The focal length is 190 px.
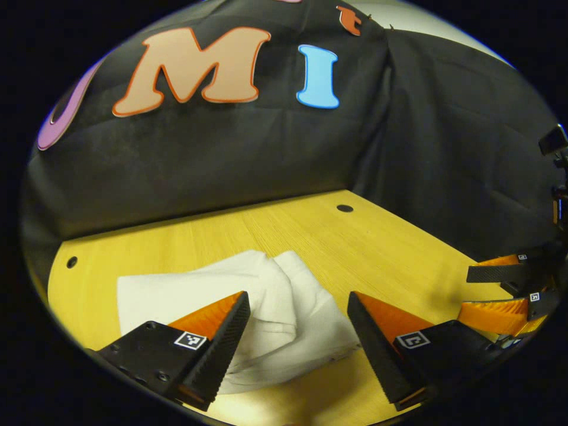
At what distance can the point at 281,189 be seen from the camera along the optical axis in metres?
0.584

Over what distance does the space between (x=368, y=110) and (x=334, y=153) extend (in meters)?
0.254

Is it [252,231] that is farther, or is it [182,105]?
[252,231]

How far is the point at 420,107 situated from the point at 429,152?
23.3 cm

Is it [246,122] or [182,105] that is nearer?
[182,105]

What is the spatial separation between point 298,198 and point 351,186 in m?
0.236

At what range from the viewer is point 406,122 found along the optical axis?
0.597m

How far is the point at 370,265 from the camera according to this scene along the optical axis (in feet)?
1.109

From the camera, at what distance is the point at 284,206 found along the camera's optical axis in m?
0.594

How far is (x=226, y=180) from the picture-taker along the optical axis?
484mm

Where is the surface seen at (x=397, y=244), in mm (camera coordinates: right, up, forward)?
(279, -89, 402)

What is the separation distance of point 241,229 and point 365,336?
0.410m

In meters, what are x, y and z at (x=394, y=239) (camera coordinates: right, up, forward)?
(0.282, -0.078, 0.423)

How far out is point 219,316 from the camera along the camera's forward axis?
103 mm

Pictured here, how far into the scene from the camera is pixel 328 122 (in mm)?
515

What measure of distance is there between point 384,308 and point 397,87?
915mm

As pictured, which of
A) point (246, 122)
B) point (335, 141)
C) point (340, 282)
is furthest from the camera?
point (335, 141)

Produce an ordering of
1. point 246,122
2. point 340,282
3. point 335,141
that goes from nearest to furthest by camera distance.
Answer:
point 340,282, point 246,122, point 335,141

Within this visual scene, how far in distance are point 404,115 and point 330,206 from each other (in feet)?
1.907

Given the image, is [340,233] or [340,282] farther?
[340,233]

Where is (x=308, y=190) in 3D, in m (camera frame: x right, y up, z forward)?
(0.082, 0.086, 0.632)

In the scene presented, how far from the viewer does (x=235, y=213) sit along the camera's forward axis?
0.546 m

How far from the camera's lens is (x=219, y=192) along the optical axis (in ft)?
1.627
